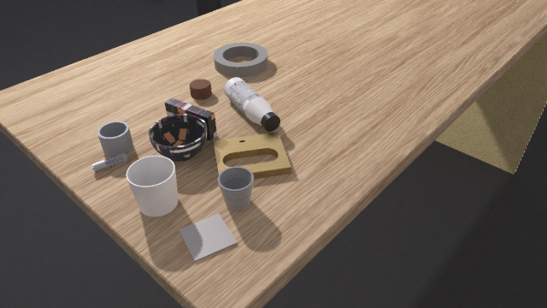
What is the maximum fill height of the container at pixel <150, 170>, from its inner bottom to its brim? 6 cm
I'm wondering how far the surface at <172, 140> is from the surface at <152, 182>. 11 cm
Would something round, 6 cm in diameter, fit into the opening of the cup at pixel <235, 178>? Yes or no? no
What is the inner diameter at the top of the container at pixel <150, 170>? 6 cm
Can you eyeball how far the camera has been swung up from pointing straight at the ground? 51 degrees
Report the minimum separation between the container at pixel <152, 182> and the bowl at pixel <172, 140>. 4 cm
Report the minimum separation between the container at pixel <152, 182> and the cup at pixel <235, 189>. 6 cm
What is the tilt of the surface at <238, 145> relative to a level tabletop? 2 degrees
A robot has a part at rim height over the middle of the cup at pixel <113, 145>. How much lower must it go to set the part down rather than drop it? 3 cm
